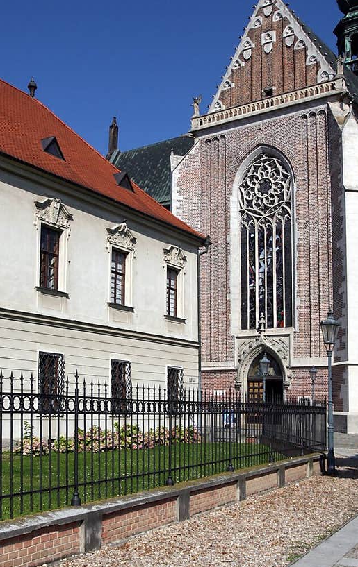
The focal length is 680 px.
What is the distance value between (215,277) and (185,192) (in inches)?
212

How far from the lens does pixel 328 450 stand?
54.4 feet

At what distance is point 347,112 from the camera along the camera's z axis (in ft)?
111

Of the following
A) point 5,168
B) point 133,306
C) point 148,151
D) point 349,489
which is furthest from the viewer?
point 148,151

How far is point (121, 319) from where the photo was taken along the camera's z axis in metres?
22.5

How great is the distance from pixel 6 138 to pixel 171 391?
9.82 m

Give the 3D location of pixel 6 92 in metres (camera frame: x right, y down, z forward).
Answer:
(-5.77, -6.36, 23.26)

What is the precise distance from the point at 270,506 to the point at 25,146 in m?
13.4

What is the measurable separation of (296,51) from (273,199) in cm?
782

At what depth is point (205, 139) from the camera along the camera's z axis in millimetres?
39503

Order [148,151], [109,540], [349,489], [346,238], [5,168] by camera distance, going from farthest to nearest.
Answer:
[148,151] > [346,238] > [5,168] > [349,489] > [109,540]

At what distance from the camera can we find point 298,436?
15215 millimetres

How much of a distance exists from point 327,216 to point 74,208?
17.2m

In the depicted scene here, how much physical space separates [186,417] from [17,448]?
5712mm

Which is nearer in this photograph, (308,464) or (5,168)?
(308,464)

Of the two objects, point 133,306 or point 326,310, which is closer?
point 133,306

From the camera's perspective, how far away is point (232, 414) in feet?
39.1

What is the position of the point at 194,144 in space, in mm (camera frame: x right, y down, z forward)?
(912, -7929, 39824)

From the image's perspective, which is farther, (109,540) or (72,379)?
(72,379)

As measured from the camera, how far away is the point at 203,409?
11.1 metres

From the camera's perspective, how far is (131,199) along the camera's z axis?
80.0 feet

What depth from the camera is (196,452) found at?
35.0 feet

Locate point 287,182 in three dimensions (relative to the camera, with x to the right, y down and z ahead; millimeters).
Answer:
(5690, -5252, 36338)
